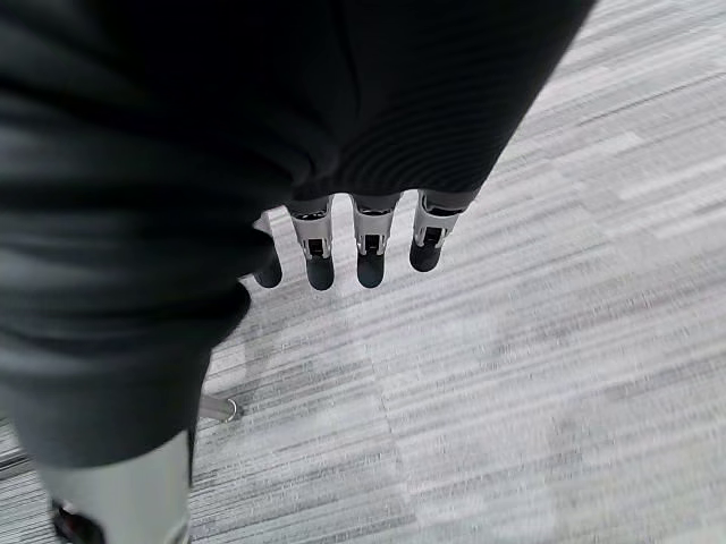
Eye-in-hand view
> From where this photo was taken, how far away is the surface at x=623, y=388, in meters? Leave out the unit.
0.511
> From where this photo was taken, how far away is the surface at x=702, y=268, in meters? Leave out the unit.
0.522
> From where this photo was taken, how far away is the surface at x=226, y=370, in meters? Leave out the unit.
0.722
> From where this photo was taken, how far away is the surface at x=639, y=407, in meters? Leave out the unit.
0.498
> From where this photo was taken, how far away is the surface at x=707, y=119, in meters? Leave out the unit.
0.579
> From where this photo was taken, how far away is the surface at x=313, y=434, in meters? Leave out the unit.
0.630
